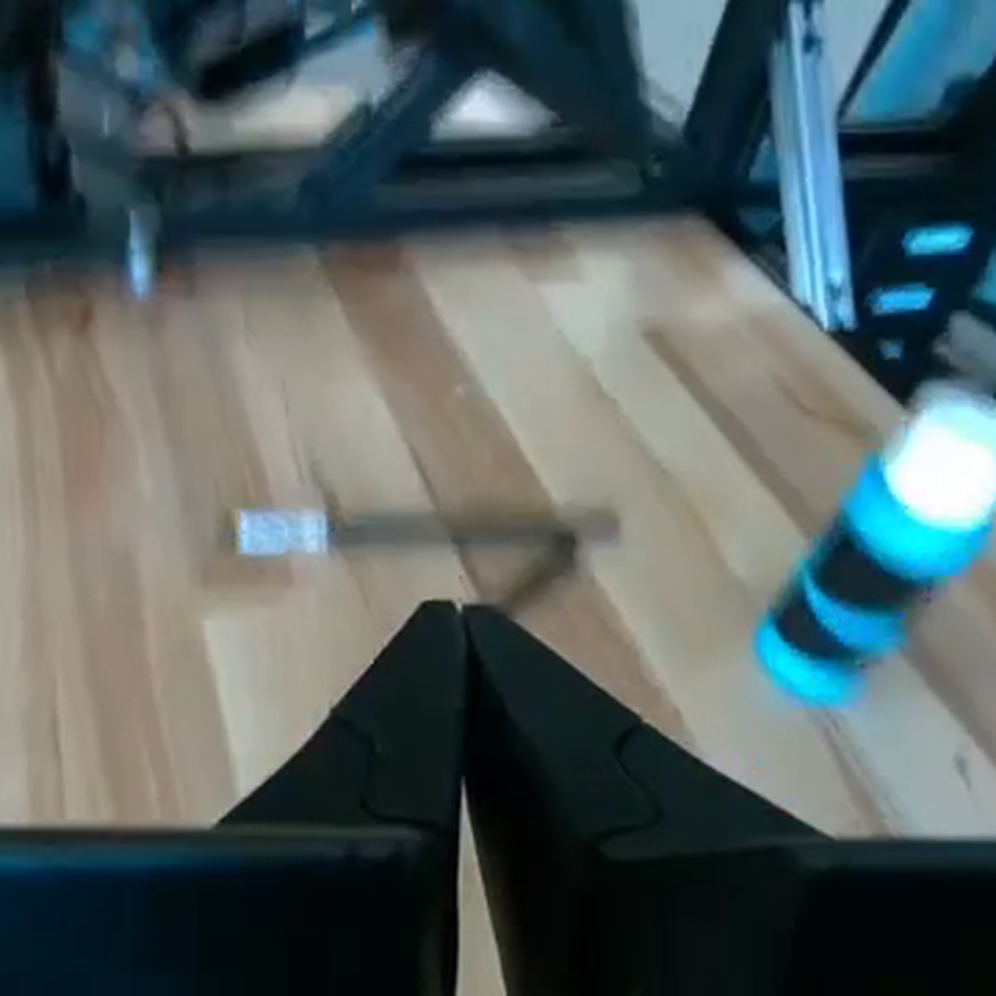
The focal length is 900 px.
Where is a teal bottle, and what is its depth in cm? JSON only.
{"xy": [886, 549], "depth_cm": 23.5}
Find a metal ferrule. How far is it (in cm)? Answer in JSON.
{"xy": [280, 532], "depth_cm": 30.7}
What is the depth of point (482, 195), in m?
0.454
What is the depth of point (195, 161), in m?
0.440
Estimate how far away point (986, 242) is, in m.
0.569
